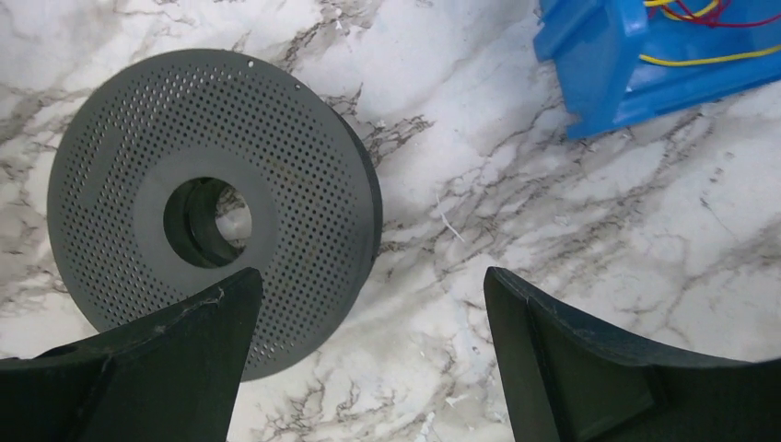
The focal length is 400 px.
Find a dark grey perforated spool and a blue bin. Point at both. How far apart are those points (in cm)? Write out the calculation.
Dark grey perforated spool: pixel (202, 119), depth ≈ 22.7 cm
Blue bin: pixel (622, 91), depth ≈ 19.8 cm
Gap in the image plane ≈ 22.4 cm
Depth gap = 22.7 − 19.8 = 2.9 cm
Straight-line distance = √(gap in the image plane² + depth gap²) = √(22.4² + 2.9²) = 22.6 cm
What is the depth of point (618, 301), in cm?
29.0
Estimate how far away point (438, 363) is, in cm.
30.3
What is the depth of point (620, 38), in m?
0.170
